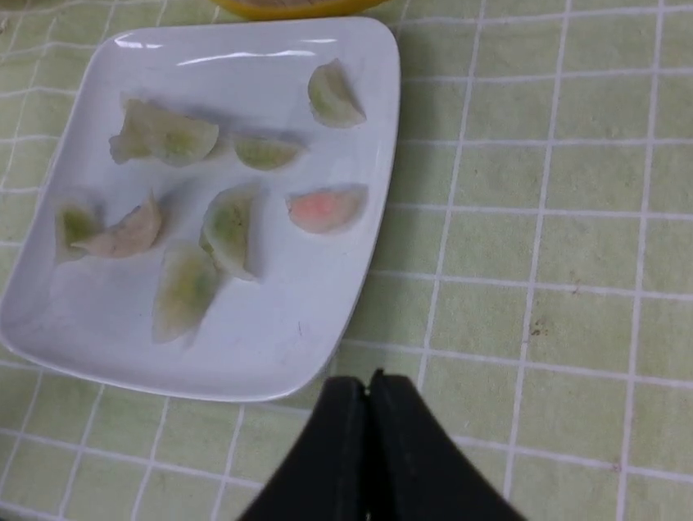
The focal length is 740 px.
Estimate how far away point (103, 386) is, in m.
0.434
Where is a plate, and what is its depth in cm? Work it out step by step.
Pixel: (222, 72)
Endpoints: (154, 392), (258, 23)
Size in the image = √((258 − 154)² + (392 − 23)²) = 383 px
Actual size ≈ 23.9 cm
Distance from the camera = focal length × actual size ÷ size in the image = 740 × 23.9 ÷ 383 = 46.2 cm
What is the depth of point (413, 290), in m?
0.386
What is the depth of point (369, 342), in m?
0.383
